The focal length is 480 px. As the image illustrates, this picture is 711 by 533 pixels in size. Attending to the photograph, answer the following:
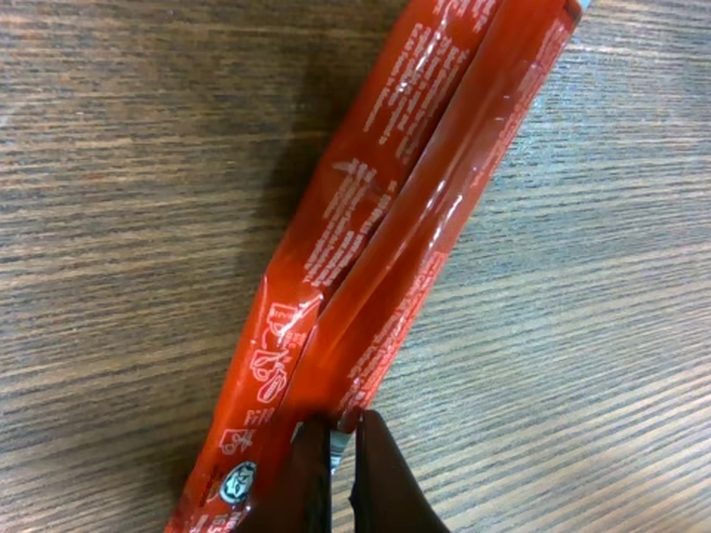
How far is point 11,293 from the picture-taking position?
0.065 m

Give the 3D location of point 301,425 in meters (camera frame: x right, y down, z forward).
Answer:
(-0.010, 0.029, 0.088)

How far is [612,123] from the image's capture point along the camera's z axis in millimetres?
106

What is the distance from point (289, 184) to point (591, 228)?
76 mm

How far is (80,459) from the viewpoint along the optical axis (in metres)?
0.078

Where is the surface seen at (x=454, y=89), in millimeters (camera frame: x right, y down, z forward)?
(16, -28, 77)

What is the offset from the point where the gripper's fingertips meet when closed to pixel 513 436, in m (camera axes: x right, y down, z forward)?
(0.045, 0.012, 0.035)

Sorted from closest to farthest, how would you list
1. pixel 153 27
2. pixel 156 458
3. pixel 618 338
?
pixel 153 27, pixel 156 458, pixel 618 338

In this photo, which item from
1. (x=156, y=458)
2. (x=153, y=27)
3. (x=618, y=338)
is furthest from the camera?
(x=618, y=338)

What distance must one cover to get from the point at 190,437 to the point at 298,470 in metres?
0.028

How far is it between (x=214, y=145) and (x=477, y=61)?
4.3 cm

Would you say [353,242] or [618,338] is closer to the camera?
[353,242]

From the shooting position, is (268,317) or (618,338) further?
(618,338)

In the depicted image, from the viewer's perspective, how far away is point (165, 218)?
0.071 meters

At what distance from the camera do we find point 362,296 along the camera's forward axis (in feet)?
0.269

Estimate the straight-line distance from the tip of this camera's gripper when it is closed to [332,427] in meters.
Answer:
0.007

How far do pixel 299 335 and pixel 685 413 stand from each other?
0.160 meters

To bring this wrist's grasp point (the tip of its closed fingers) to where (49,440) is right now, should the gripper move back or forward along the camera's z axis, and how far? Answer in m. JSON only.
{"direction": "back", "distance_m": 0.020}

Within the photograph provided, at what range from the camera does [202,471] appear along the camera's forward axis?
0.086 m

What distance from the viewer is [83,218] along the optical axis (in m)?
0.066

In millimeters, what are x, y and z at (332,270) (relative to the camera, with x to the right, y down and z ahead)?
(-4, 1, 81)

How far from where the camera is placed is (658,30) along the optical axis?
102 mm

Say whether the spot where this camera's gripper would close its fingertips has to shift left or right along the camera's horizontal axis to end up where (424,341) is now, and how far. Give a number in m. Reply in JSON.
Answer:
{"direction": "right", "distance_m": 0.018}

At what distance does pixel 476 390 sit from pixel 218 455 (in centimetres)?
6.2

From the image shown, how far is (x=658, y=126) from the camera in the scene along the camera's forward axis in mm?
113
